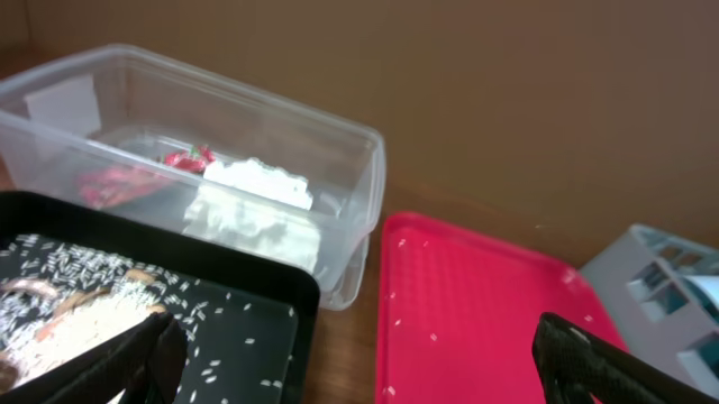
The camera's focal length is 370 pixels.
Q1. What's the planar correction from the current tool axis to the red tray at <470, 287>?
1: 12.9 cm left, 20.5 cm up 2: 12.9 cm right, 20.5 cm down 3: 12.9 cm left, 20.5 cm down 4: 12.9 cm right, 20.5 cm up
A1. 2: 12.9 cm right, 20.5 cm down

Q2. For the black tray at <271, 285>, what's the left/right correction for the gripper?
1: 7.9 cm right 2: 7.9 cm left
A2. 2: 7.9 cm left

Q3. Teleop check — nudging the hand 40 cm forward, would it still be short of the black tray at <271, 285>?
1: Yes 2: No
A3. 2: No

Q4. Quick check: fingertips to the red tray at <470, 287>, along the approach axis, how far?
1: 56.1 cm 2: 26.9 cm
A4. 2: 26.9 cm

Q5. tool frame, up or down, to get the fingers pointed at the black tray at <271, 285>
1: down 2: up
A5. 1: down

